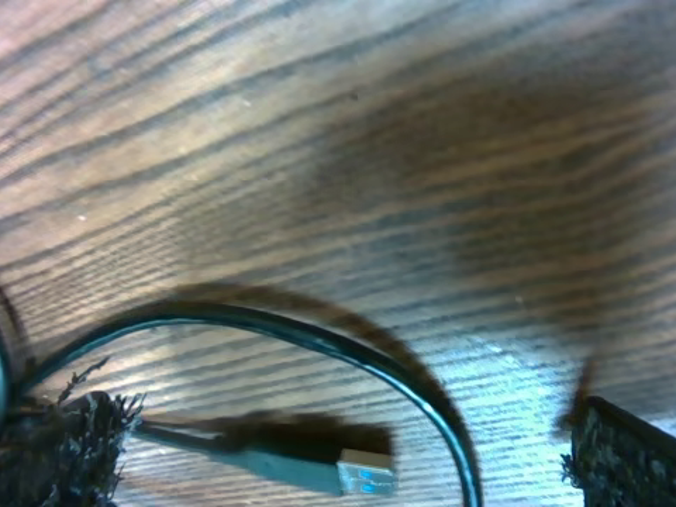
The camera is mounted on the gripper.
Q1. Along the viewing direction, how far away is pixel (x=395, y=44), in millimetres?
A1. approximately 79 millimetres

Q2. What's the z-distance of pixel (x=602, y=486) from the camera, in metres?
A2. approximately 0.083 metres

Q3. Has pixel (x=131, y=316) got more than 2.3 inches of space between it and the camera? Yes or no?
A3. yes

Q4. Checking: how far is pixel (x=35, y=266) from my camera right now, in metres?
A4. approximately 0.121 metres

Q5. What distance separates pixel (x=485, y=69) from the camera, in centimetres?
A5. approximately 7.7 centimetres

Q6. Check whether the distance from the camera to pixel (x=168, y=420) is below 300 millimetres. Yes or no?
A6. yes

